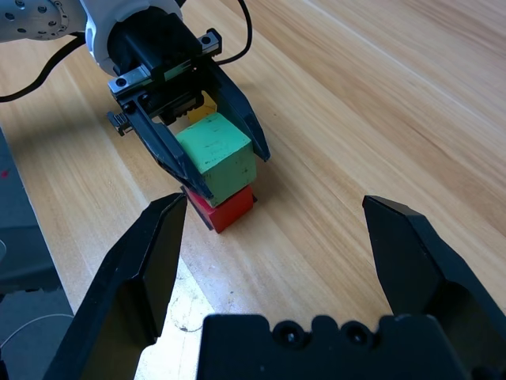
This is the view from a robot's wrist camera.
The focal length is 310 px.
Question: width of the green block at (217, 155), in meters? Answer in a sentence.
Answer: The true width of the green block at (217, 155) is 0.039 m.

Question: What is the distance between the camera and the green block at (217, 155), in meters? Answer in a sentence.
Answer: The green block at (217, 155) appears at a camera distance of 0.199 m.

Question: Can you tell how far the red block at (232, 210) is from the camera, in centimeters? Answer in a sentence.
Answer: The z-distance from the camera to the red block at (232, 210) is 25.3 cm.

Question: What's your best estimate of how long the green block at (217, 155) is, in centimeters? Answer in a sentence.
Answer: Taking its longest dimension, the green block at (217, 155) measures about 5.7 cm.

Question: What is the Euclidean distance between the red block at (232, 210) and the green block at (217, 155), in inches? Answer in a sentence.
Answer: The distance separating the red block at (232, 210) and the green block at (217, 155) is roughly 2.6 in.

